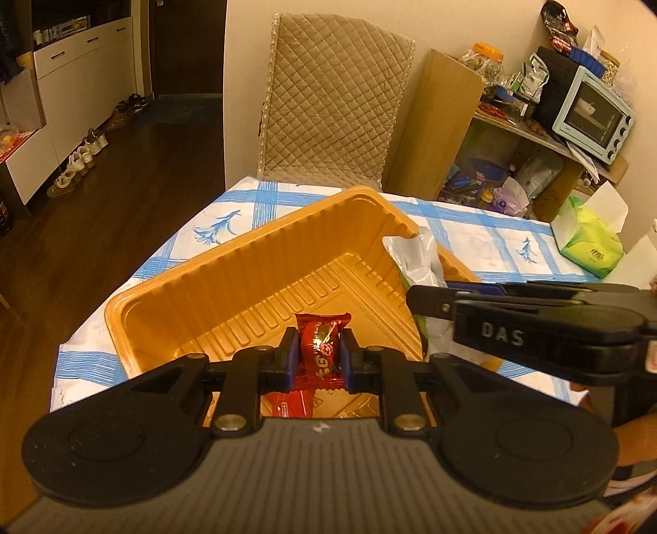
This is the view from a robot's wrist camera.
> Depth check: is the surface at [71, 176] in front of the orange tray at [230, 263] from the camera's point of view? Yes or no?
No
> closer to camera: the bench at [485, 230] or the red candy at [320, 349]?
The red candy
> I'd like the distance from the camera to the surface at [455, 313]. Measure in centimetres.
13.2 centimeters
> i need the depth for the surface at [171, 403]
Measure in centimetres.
6.3 centimeters
